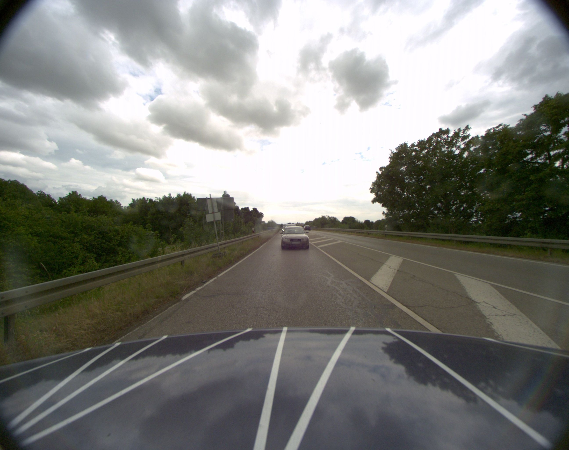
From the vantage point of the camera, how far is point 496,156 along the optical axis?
1230 centimetres

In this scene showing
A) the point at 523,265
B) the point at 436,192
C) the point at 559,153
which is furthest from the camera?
the point at 436,192

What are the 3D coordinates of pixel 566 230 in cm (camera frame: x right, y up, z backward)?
(1383, -14, -984)

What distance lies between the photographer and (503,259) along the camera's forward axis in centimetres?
803

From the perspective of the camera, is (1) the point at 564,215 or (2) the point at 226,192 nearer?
(1) the point at 564,215

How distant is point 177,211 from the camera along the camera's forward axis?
34.7 metres

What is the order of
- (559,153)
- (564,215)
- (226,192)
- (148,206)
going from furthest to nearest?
(148,206) > (226,192) > (559,153) > (564,215)

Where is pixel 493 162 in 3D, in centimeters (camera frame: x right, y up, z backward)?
(1348, 419, -1296)

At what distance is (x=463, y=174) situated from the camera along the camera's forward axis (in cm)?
1818

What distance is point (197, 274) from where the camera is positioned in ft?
20.4

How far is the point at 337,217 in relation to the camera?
68112 millimetres

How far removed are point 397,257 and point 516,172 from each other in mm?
12109

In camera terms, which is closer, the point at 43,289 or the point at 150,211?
the point at 43,289

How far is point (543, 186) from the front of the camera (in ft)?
32.9

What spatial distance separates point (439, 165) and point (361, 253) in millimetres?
11923

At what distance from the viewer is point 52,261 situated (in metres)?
10.8

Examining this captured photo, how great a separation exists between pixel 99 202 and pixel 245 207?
30.7m

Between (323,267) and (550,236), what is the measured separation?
37.6 ft

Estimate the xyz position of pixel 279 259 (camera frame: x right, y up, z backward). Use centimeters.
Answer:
(-31, -154, -958)

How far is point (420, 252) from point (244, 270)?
9.11 m

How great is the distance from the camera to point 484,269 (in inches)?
259

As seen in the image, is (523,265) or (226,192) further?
(226,192)

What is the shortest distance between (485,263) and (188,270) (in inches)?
422
